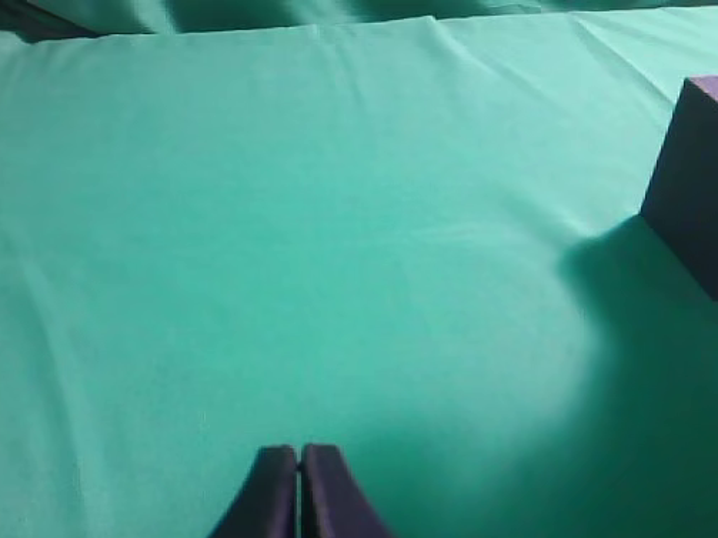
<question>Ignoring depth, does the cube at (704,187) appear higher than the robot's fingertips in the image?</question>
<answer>Yes</answer>
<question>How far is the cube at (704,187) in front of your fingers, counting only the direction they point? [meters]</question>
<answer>0.218 meters</answer>
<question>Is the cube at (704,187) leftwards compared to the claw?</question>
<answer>No</answer>
